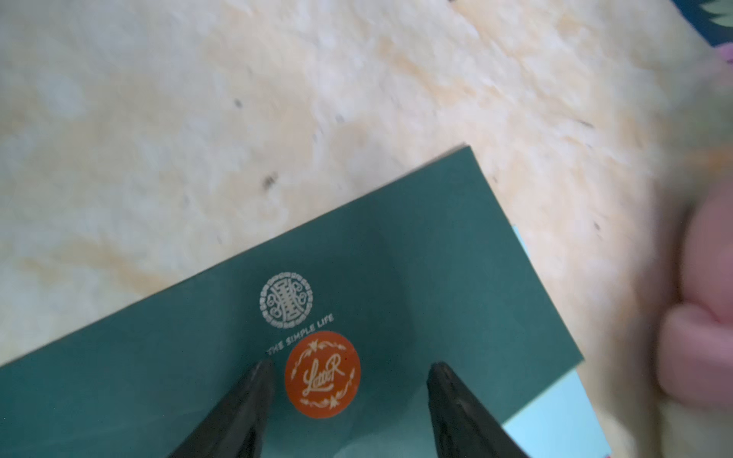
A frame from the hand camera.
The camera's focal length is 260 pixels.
* **the round orange seal sticker at (323, 374) span across:** 1.1 inches
* **camera range to the round orange seal sticker at (323, 374):** 3.7 inches
* **the dark green envelope at (357, 277) depth:** 4.1 inches
